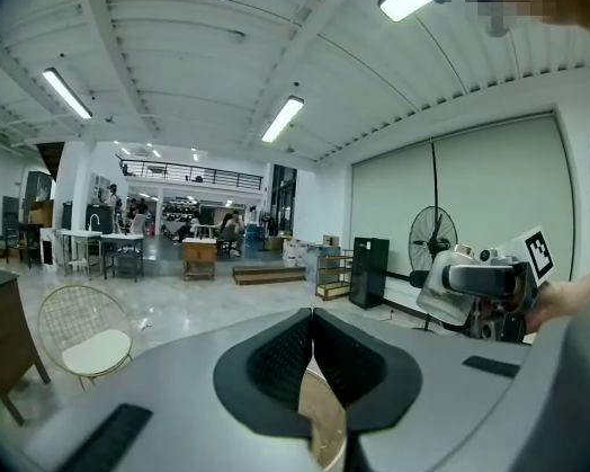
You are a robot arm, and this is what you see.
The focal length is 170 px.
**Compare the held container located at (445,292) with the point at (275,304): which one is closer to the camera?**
That's the held container located at (445,292).

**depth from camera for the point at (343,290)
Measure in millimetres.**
2794mm.

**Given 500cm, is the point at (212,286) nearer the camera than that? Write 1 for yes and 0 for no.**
1

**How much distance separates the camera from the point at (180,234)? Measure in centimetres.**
Estimated at 508cm.

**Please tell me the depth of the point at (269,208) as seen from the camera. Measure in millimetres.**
6576mm.

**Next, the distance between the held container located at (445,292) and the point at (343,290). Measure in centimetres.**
I get 286cm.

